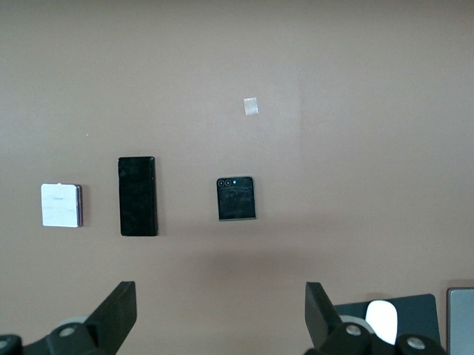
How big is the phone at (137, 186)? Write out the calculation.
Real size ≈ 15.4 cm
Endpoints: (136, 157), (139, 235)
Size in the image = √((139 - 136)² + (235 - 157)²) = 78 px
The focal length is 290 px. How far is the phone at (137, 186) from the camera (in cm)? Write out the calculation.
Depth = focal length × real size / size in the image = 290 × 15.4 / 78 = 57.3 cm
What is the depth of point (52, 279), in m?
0.585
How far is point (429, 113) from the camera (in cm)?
52.4
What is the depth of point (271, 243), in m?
0.557
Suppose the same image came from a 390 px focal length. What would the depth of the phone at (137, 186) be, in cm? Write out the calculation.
Depth = focal length × real size / size in the image = 390 × 15.4 / 78 = 77.0 cm
